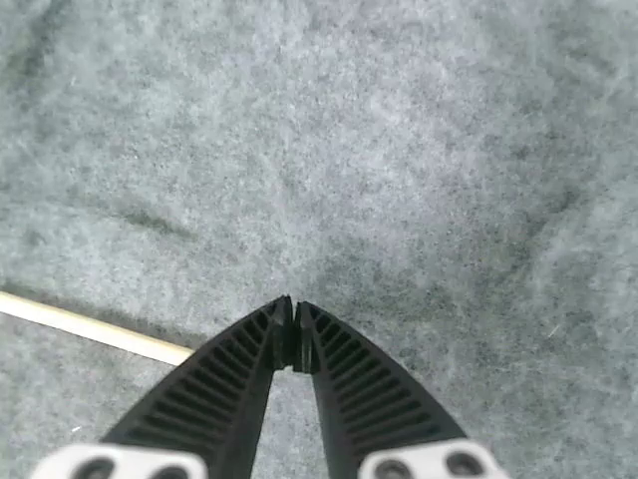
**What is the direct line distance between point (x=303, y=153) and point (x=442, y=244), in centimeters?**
roughly 5.3 cm

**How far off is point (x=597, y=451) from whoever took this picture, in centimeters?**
Roughly 14.2 cm.

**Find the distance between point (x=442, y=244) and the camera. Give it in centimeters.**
It's 14.3 cm away.

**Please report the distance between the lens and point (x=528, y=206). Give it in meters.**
Point (x=528, y=206) sits about 0.143 m away.

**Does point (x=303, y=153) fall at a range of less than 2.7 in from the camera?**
no

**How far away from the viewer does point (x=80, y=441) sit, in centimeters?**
I'd estimate 14.0 cm.

